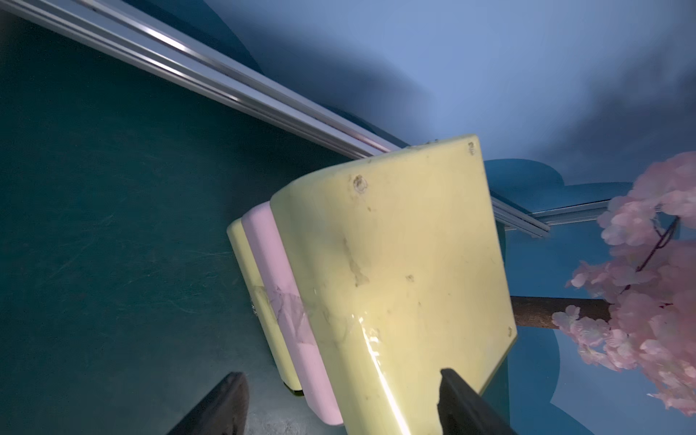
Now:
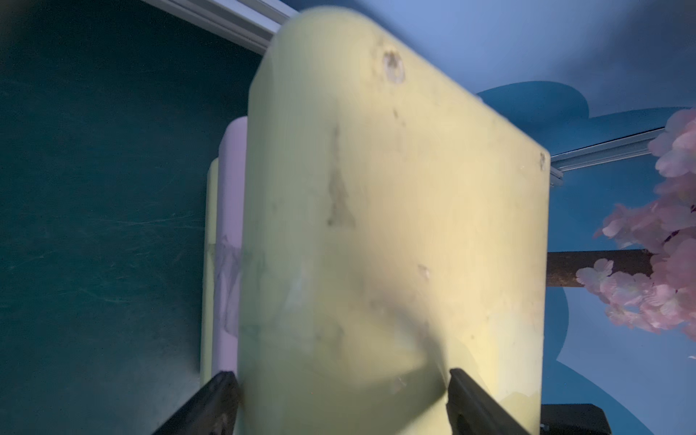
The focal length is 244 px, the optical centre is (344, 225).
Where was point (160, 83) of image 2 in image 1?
[237, 152]
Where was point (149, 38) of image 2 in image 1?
[233, 122]
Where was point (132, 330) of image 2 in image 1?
[198, 336]
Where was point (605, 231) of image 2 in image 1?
[573, 282]
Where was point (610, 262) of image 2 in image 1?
[577, 308]
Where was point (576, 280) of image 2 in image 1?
[552, 322]
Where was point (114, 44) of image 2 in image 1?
[211, 126]
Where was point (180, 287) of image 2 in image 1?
[234, 305]
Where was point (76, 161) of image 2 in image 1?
[178, 207]
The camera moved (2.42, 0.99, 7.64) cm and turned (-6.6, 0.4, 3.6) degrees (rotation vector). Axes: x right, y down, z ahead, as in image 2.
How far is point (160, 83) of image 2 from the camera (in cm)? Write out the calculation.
In image 1: (237, 152)
Lens distortion: small, but non-square pixels can throw off triangulation
Estimated depth ≈ 23.2 cm
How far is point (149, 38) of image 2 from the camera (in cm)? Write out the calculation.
In image 1: (233, 122)
Lens distortion: small, but non-square pixels can throw off triangulation
Estimated depth ≈ 22.9 cm
